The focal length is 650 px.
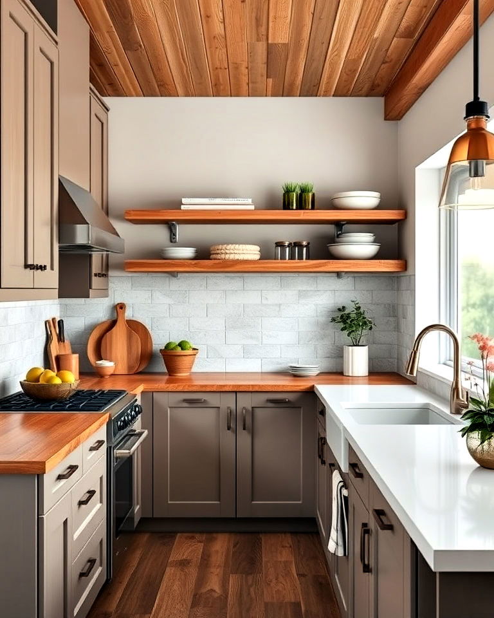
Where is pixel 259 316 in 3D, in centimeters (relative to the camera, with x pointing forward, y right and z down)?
(446, 9, 5)

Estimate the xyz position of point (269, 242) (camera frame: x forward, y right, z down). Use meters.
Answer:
(4.45, 0.15, -0.46)

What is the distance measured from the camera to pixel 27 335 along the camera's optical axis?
3.68 m

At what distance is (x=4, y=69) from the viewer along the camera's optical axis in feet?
7.99

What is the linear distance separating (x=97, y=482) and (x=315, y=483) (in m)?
1.51

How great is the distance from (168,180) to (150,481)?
2.00 metres

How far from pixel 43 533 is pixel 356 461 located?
1.11 meters

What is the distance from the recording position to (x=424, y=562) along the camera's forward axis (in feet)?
4.88

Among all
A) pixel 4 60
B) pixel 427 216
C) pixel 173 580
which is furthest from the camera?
pixel 427 216

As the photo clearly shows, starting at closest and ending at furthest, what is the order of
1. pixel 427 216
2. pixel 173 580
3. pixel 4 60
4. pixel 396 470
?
pixel 396 470 < pixel 4 60 < pixel 173 580 < pixel 427 216

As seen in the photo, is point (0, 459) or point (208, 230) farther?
point (208, 230)

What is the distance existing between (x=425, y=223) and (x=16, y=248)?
8.16 feet

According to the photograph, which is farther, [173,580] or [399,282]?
[399,282]

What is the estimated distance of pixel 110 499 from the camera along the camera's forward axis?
3014 millimetres

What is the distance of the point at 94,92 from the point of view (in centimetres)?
393

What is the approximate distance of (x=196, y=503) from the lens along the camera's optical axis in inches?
153

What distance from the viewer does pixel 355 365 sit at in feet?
14.0

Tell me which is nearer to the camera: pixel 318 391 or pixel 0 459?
pixel 0 459

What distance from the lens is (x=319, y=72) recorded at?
388 centimetres

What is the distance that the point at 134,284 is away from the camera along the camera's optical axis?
14.6 ft

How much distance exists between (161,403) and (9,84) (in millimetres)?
2027

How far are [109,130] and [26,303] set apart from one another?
1440 millimetres

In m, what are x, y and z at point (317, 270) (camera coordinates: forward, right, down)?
(4.11, 0.45, -0.24)
